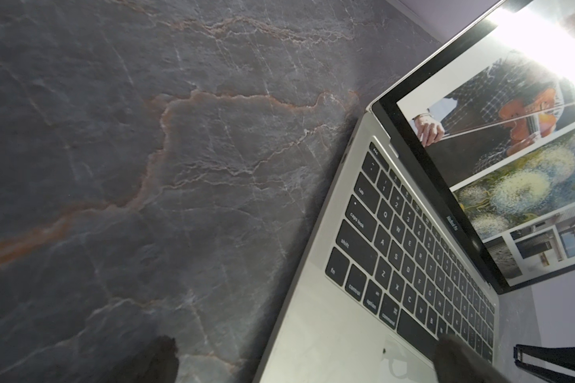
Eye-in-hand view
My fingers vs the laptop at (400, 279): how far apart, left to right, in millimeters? 77 millimeters to the right
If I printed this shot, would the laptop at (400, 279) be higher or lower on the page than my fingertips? higher
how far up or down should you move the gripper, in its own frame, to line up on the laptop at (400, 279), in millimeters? 54 millimeters down
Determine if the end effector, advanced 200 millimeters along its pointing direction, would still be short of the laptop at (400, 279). nope
